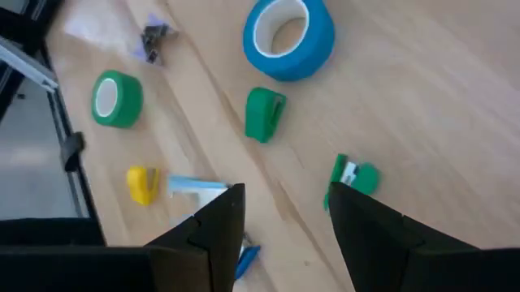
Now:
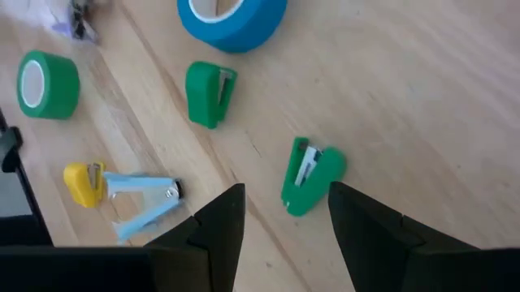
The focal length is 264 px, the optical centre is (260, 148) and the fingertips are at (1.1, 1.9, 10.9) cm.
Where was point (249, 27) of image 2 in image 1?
[304, 63]
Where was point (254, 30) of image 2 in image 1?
[307, 65]
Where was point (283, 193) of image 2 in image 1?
[324, 200]
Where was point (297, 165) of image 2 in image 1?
[338, 176]
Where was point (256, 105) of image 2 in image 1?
[302, 125]
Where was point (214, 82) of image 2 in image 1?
[270, 104]
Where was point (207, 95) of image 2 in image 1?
[264, 115]
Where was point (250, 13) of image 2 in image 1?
[307, 52]
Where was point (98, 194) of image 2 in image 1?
[152, 194]
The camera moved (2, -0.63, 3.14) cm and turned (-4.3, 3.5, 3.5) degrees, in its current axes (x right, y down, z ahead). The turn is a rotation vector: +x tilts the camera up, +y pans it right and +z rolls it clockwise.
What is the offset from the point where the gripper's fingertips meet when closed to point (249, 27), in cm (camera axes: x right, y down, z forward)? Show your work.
Same point in image 1: (304, 63)
Lens distortion: small
Corrected for the turn = (304, 63) rotated by (4.3, -3.5, -3.5) degrees = (283, 39)
Parallax in x = 283 - 249 = 34 px
Pixels from centre = 283 - 260 = 23 px
Depth = (focal length * move right - pixels from centre * move ahead) / parallax = (264 * 2 - 23 * 3.14) / 34 = (528 - 72.22) / 34 = 455.78 / 34 = 13.4 cm
Right of the camera = (x - centre x) * depth / focal length = (249 - 260) * 13.4 / 264 = -0.6 cm
Down from the camera = (y - centre y) * depth / focal length = (27 - 148) * 13.4 / 264 = -6.1 cm
Offset = (right, down, depth) - fingertips = (-0.6, -6.1, 13.4) - (1.1, 1.9, 10.9) = (-1.7, -8.0, 2.5) cm
If I closed now, would that point be between the fingertips? no
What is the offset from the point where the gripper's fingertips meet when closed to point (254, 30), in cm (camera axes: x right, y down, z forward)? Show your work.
Same point in image 1: (307, 65)
Lens distortion: small
Corrected for the turn = (307, 65) rotated by (4.3, -3.5, -3.5) degrees = (286, 41)
Parallax in x = 286 - 254 = 32 px
Pixels from centre = 286 - 260 = 26 px
Depth = (focal length * move right - pixels from centre * move ahead) / parallax = (264 * 2 - 26 * 3.14) / 32 = (528 - 81.64) / 32 = 446.36 / 32 = 13.9 cm
Right of the camera = (x - centre x) * depth / focal length = (254 - 260) * 13.9 / 264 = -0.3 cm
Down from the camera = (y - centre y) * depth / focal length = (30 - 148) * 13.9 / 264 = -6.2 cm
Offset = (right, down, depth) - fingertips = (-0.3, -6.2, 13.9) - (1.1, 1.9, 10.9) = (-1.4, -8.1, 3.0) cm
If I closed now, would that point be between the fingertips? no
